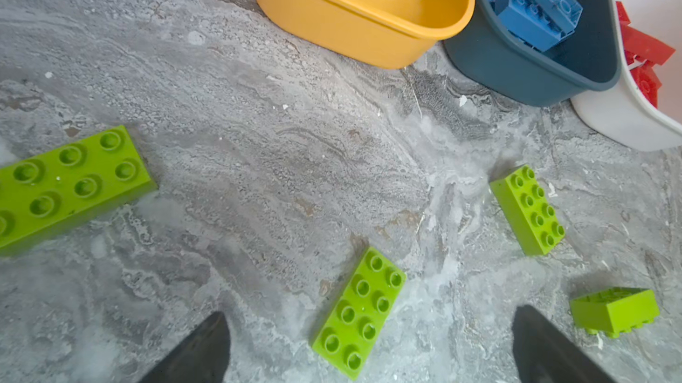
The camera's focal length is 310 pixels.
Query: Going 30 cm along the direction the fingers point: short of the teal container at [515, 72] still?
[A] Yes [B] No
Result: B
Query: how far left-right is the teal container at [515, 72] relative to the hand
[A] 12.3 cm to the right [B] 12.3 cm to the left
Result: A
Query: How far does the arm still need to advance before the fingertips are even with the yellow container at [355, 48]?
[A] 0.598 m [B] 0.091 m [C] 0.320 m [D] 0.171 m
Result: D
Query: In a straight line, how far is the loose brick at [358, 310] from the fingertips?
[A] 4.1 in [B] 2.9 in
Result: A
